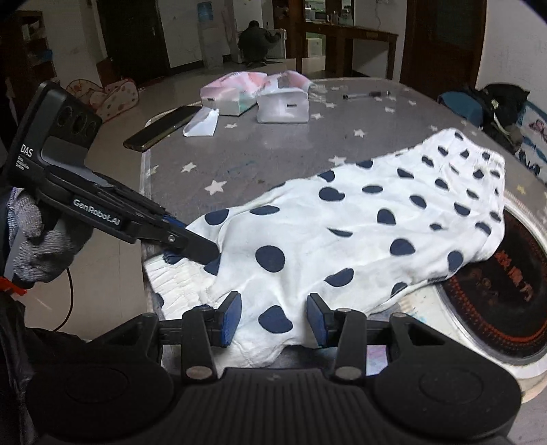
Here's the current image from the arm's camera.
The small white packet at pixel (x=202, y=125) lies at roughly 13.9 inches from the camera.
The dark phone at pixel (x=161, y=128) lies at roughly 15.0 inches from the camera.
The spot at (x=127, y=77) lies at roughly 116.8 inches from the camera.
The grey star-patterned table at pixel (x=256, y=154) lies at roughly 12.5 inches from the camera.
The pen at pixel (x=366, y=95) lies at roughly 18.5 inches from the camera.
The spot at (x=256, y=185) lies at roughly 10.8 inches from the camera.
